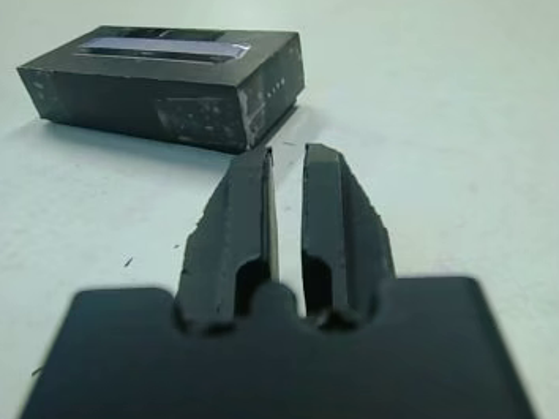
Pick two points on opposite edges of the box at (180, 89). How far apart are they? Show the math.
Actual size ≈ 12.2 cm
Endpoints: (23, 84), (298, 93)
Size in the image = √((298 - 23)² + (93 - 84)²) = 275 px
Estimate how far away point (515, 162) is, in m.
0.160
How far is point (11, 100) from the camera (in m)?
0.241
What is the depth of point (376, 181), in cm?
15.8
